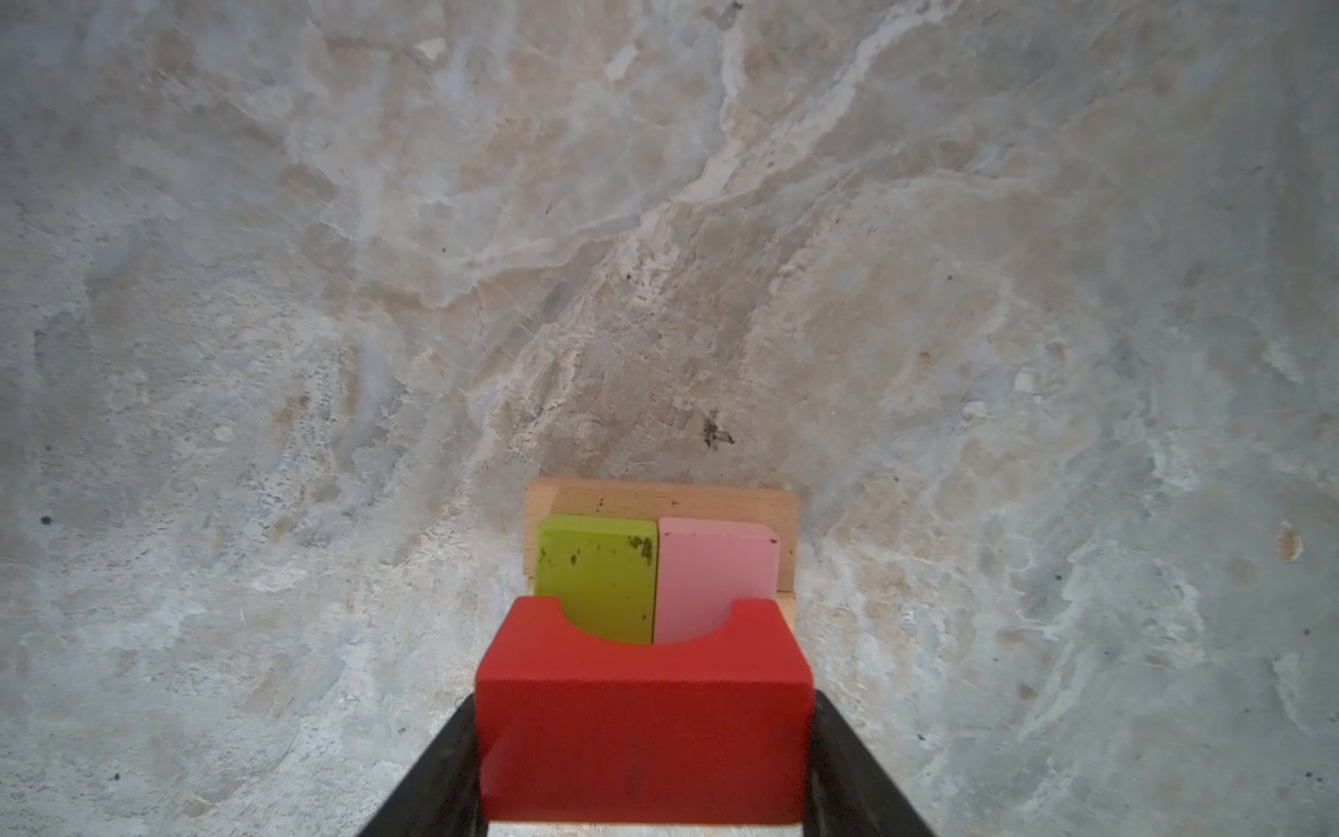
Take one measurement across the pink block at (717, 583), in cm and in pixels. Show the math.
Real size ≈ 2.9 cm
Opposite edges: (657, 580), (775, 586)
Apparent size = √((775 − 657)² + (586 − 580)²) = 118 px
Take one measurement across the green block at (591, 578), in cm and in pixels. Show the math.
Real size ≈ 2.9 cm
Opposite edges: (535, 574), (655, 583)
Apparent size = √((655 − 535)² + (583 − 574)²) = 120 px
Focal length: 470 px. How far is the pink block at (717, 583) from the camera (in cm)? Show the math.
Distance = focal length × real size / apparent size = 470 × 2.9 / 118 = 11.6 cm
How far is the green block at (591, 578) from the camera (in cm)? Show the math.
Distance = focal length × real size / apparent size = 470 × 2.9 / 120 = 11.4 cm
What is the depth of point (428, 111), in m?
0.14
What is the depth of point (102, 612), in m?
0.15
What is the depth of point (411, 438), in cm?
14.2
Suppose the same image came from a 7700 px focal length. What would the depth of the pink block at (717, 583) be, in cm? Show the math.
Distance = focal length × real size / apparent size = 7700 × 2.9 / 118 = 189.2 cm
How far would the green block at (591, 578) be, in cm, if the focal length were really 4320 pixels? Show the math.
Distance = focal length × real size / apparent size = 4320 × 2.9 / 120 = 104.4 cm
